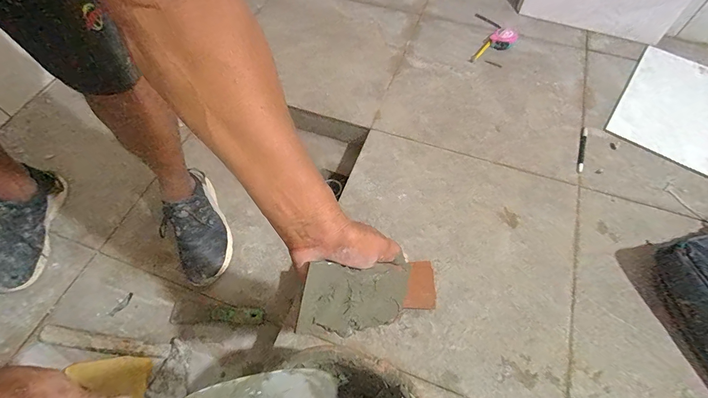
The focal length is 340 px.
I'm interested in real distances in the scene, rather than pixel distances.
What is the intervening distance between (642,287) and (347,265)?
2.000 feet

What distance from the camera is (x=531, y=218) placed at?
2.291ft

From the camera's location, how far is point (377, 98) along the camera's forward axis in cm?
86.5

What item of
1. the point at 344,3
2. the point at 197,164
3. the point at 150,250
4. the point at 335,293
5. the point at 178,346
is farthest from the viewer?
the point at 344,3

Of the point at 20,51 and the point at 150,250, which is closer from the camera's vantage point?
the point at 150,250

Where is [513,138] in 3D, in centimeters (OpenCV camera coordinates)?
(37.6, -14.1, 79.7)

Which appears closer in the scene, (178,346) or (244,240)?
(178,346)

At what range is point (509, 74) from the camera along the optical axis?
86.1cm

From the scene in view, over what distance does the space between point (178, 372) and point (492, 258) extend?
2.075 feet

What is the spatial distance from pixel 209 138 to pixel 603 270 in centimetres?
72.6

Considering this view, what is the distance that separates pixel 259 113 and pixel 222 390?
8.73 inches

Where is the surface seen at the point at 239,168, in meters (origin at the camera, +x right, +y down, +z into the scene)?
(-0.105, -0.028, 0.312)

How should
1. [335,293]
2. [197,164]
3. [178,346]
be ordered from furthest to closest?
[197,164], [178,346], [335,293]

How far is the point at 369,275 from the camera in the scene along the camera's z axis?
0.368 m

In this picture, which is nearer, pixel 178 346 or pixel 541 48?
pixel 178 346

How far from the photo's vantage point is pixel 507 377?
22.37 inches

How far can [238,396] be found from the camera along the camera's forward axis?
0.261 m

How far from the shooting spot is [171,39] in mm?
264

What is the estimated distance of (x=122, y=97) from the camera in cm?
51.7

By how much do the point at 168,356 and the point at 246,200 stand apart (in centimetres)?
35.5

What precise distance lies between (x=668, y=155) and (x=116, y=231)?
1.262m

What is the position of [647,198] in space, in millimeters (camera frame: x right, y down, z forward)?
(619, -2, 714)

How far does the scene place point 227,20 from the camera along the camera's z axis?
0.265m
